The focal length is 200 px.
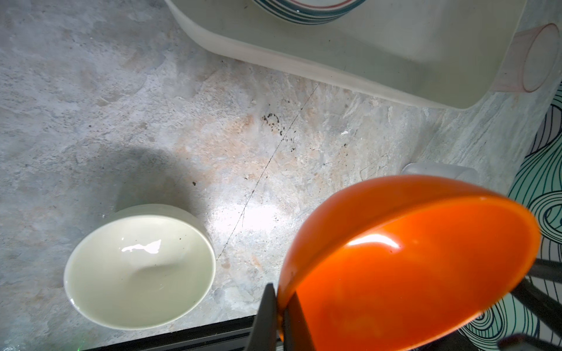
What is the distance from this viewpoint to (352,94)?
0.853 feet

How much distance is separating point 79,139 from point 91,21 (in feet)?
0.30

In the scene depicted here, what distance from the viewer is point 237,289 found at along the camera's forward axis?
291mm

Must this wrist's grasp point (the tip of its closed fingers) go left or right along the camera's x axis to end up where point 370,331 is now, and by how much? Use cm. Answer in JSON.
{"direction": "right", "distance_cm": 6.3}

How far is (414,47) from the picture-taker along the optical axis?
0.873ft

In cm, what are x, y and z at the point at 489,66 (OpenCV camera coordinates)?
(25.2, -12.6, 23.3)

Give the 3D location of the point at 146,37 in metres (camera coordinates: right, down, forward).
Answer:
(-0.115, -0.119, 0.174)

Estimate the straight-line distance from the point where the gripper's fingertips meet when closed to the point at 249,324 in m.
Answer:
0.28

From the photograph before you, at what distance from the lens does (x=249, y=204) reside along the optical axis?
0.841ft

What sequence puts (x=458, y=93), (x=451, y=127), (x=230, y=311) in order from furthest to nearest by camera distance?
(x=451, y=127) → (x=230, y=311) → (x=458, y=93)

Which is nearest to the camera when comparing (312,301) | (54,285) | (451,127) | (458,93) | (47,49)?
(312,301)

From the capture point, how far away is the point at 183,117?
0.662 feet

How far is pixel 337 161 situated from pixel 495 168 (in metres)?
0.42

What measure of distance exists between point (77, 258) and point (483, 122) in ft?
2.00

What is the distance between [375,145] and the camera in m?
0.30

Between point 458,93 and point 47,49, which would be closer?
point 47,49

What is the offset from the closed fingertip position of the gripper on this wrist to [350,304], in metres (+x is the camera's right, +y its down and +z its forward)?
(0.052, 0.029, 0.041)

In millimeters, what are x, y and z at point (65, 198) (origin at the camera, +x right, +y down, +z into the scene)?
(-202, 16, 188)

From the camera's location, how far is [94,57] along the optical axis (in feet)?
0.55

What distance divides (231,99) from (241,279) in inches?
9.03

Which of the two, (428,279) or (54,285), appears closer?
(428,279)

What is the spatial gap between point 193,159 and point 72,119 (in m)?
0.10

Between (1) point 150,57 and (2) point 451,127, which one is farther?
(2) point 451,127

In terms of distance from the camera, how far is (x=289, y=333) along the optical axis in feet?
0.21

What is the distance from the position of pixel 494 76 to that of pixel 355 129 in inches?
6.17

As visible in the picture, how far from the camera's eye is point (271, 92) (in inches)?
8.83

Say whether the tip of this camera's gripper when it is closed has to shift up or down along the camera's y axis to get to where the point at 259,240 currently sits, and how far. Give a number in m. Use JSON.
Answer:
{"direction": "down", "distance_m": 0.029}
